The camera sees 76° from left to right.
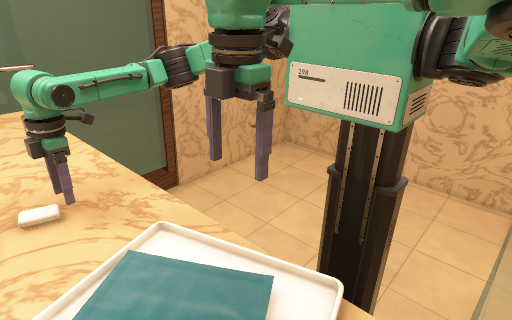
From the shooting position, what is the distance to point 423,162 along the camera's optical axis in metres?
2.591

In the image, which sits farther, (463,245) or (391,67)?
(463,245)

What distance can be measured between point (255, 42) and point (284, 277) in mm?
388

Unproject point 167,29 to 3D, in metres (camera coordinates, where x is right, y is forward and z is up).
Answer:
(-0.560, 2.067, 0.826)

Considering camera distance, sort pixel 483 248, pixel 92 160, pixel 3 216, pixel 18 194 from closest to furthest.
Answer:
pixel 3 216, pixel 18 194, pixel 92 160, pixel 483 248

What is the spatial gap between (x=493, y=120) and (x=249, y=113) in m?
1.812

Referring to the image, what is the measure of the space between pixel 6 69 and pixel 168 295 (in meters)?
1.498

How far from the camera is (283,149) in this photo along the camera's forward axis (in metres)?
3.262

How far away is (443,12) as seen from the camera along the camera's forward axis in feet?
1.026

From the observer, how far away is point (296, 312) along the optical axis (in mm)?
497

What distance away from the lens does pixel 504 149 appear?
87.06 inches

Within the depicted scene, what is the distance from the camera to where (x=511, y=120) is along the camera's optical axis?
7.016ft

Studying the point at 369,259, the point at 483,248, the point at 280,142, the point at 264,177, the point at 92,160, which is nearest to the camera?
the point at 264,177

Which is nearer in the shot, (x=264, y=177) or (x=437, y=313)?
(x=264, y=177)

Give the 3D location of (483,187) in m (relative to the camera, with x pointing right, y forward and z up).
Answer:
(1.648, 2.364, -0.199)

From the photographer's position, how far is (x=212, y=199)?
7.816 ft

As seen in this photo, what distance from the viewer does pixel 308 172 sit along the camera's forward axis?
9.242ft

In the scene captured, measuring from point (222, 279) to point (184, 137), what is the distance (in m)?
2.006

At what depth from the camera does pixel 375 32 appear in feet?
1.775

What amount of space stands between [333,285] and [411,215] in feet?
6.502

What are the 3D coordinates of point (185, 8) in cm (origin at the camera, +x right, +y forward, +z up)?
(-45.8, 211.9, 98.3)

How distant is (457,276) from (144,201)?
5.709ft

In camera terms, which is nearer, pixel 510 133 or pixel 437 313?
pixel 437 313
